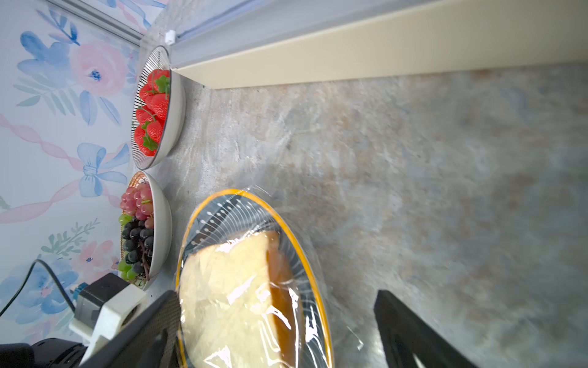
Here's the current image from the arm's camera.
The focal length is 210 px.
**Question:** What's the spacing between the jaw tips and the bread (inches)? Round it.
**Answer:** 3 in

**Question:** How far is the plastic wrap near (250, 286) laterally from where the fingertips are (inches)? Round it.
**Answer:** 1 in left

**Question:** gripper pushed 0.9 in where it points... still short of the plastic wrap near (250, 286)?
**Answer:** Yes

